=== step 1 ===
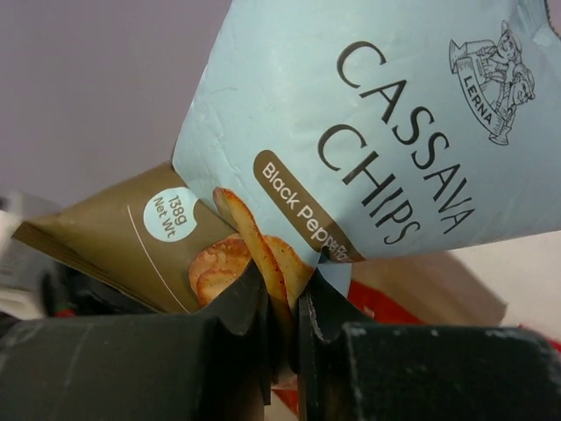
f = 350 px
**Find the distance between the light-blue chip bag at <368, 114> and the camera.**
9.3 centimeters.

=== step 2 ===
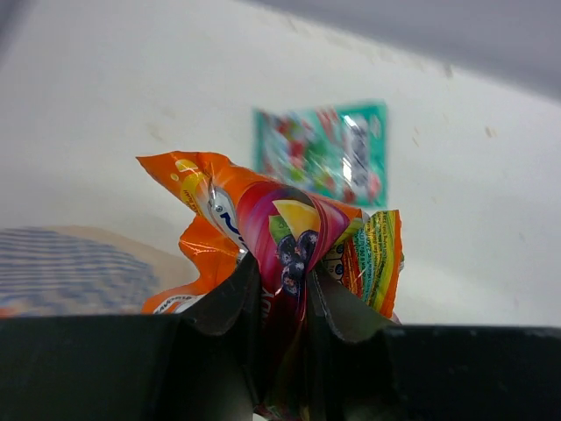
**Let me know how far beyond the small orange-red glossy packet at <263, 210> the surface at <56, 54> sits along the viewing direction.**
40.6 centimeters.

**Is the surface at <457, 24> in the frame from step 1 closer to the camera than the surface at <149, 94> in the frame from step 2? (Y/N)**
Y.

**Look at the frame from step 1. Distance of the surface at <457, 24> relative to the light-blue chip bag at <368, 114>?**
3.6 centimeters.

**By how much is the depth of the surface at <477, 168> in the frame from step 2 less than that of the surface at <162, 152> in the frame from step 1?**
9.4 centimeters.

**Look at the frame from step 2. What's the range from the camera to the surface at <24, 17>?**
54.0 centimeters.

